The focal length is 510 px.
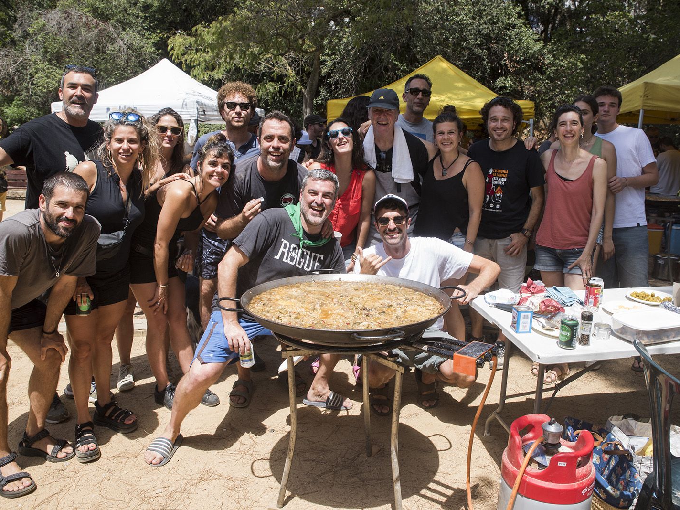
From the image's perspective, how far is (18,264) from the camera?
2497 mm

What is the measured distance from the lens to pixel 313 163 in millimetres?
3838

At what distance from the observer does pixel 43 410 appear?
9.63 ft

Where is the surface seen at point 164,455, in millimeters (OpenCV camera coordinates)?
(-1025, 1172, 2971)

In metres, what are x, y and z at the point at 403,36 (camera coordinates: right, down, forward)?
(1.98, -6.83, 16.08)

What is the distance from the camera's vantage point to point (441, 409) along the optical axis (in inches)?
144

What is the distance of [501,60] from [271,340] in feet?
51.4

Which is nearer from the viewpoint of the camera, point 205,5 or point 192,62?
point 192,62

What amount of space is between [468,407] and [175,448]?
2012 mm

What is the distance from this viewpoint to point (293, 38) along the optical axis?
42.4 feet

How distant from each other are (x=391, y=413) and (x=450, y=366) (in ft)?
2.55

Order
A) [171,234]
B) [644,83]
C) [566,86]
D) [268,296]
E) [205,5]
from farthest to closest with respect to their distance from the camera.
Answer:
[205,5]
[566,86]
[644,83]
[171,234]
[268,296]

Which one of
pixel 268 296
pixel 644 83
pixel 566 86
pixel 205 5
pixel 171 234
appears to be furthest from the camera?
pixel 205 5

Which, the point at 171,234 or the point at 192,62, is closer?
the point at 171,234

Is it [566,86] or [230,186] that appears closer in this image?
[230,186]

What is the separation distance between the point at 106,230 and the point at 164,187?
47 centimetres

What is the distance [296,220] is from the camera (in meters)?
3.13

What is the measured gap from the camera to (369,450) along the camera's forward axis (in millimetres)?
3096

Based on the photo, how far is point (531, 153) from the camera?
13.1 feet

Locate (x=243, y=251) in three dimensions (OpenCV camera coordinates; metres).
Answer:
(-0.57, -0.02, 3.00)

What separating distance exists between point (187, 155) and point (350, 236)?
1586mm

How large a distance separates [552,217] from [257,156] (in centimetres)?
223

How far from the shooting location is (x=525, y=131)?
1531 cm
